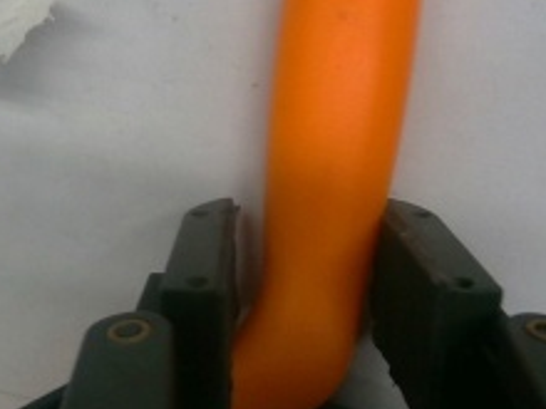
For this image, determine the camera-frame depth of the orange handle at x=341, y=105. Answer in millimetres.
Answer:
Around 84 mm
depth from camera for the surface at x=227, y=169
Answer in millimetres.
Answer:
Around 110 mm
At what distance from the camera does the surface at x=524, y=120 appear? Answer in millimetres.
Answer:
Around 112 mm
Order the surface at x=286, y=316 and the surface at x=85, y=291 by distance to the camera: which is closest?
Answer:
The surface at x=286, y=316
